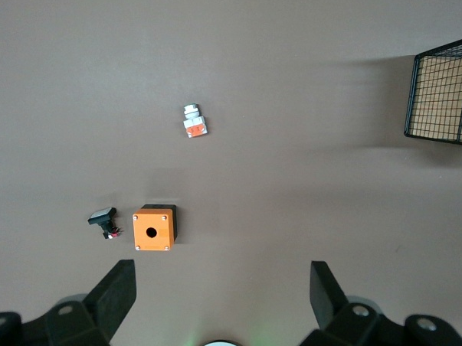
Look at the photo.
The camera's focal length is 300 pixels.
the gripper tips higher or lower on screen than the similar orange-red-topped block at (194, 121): lower
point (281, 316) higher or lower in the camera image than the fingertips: lower
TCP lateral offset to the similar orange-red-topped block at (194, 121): left 8.1 centimetres
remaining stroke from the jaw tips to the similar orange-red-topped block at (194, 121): 42.7 centimetres
